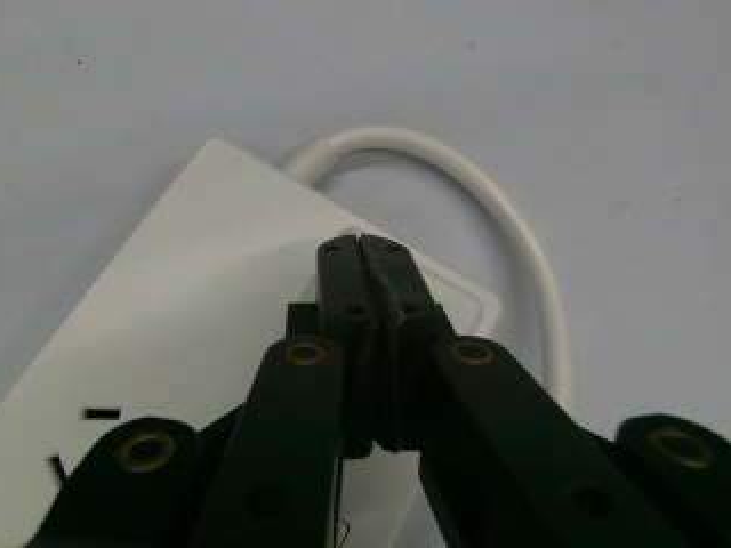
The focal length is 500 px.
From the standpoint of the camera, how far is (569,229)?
0.158 metres

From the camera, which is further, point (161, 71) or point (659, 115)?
point (659, 115)

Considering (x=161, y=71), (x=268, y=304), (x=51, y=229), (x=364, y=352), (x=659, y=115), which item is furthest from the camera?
(x=659, y=115)

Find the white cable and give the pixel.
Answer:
[512, 229]

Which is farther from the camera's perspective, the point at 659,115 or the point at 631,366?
the point at 659,115

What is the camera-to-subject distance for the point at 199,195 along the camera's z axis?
11.7 cm

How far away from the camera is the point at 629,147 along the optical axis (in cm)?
17.1

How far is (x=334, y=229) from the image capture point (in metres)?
0.120

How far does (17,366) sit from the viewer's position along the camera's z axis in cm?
12.0

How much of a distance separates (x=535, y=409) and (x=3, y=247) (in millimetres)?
140

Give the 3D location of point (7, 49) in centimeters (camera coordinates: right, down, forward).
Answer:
(-11.4, -7.2, 14.7)

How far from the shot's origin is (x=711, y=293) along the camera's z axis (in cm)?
15.8

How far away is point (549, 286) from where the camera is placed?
0.445ft

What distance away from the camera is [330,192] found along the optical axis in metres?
0.149

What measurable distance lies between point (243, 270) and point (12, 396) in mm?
55

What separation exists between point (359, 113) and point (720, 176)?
12.1cm

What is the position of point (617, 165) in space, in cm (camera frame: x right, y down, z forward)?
(8.2, -3.5, 16.8)

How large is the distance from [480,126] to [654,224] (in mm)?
62
